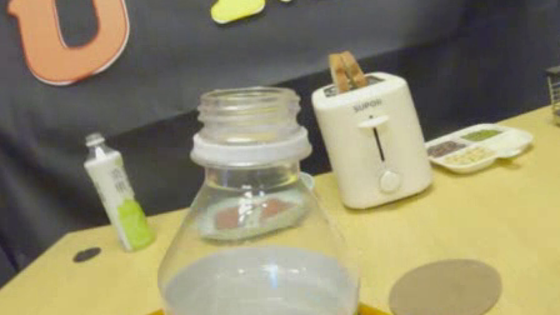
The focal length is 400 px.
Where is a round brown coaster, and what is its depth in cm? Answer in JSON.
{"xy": [443, 295], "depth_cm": 28.4}
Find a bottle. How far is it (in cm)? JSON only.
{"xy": [260, 273], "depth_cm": 10.0}
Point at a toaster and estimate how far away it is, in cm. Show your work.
Position in the image: (371, 129)
Opposite edges: (326, 153), (420, 125)
Span in the image = sqrt((420 - 326)**2 + (153 - 125)**2) = 98 px
Actual span ~ 12.2 cm
Distance from the camera = focal length * actual span / span in the image = 400 * 12.2 / 98 = 49.8 cm
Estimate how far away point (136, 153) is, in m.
0.783
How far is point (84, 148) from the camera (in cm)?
77.7
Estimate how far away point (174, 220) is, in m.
0.665
